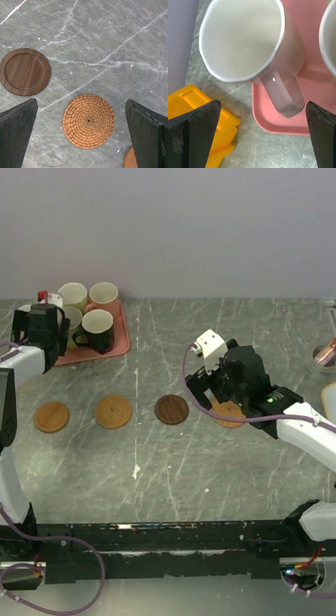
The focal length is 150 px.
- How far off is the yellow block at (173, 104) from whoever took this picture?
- about 25.4 centimetres
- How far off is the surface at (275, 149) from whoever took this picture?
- about 21.4 centimetres
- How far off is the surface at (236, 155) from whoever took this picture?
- about 24.9 centimetres
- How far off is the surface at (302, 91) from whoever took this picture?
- about 19.9 centimetres
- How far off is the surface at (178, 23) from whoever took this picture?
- about 33.1 centimetres
